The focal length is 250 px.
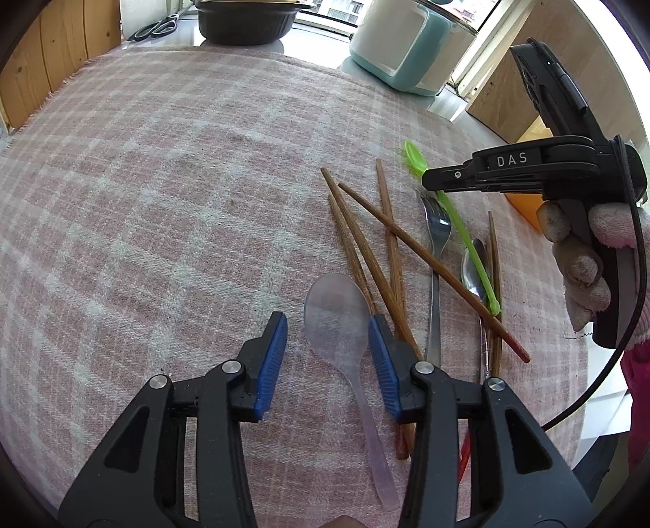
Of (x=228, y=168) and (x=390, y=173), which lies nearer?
(x=228, y=168)

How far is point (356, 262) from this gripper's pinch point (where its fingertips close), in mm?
42

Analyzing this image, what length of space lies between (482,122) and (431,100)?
150 mm

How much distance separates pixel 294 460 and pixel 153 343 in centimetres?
9.4

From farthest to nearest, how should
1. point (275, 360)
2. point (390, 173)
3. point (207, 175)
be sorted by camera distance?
point (390, 173) > point (207, 175) > point (275, 360)

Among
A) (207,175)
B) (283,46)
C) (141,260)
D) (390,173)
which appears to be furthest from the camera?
(283,46)

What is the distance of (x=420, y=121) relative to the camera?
0.263 m

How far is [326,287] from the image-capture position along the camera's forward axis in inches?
5.54

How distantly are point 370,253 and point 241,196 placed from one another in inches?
3.51

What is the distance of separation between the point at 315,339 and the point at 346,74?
0.316m

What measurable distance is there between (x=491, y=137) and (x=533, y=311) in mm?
343

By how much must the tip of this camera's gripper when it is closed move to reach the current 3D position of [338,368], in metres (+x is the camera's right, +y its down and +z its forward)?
(0.007, 0.025, -0.006)

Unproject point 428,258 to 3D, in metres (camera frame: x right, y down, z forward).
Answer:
(0.071, 0.001, 0.164)

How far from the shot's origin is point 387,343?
9.6 centimetres

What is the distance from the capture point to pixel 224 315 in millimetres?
118

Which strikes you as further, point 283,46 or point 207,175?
point 283,46

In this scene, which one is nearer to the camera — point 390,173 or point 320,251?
point 320,251

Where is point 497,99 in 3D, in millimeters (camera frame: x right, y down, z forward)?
(326, -300, 323)

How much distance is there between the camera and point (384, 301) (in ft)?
0.473

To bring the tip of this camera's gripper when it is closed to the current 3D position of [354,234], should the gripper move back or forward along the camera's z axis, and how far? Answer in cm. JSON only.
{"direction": "forward", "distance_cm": 2.9}

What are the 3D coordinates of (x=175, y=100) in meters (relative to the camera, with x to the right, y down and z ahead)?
(-0.141, -0.145, 0.168)

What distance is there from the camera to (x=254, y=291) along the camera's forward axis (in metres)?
0.128

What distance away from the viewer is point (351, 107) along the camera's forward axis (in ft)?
0.750

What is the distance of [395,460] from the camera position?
0.351 feet

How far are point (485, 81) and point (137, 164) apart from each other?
1.742ft

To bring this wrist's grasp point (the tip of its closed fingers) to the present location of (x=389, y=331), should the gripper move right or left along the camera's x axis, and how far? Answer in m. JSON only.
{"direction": "right", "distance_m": 0.028}

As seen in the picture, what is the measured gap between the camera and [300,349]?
0.123 meters
